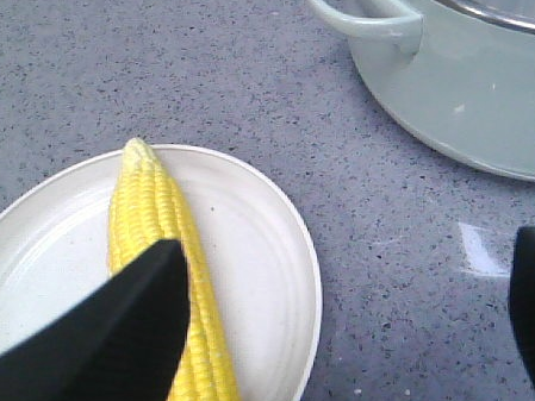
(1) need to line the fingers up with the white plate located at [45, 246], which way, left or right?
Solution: With respect to the fingers, the white plate located at [45, 246] is located on the left.
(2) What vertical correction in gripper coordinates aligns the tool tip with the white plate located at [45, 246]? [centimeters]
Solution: For the arm to point straight at the white plate located at [45, 246], its up/down shift in the gripper's own frame is 11.6 centimeters down.
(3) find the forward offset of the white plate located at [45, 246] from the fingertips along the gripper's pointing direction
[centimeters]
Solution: The approach-axis offset between the TCP and the white plate located at [45, 246] is 19.0 centimeters.
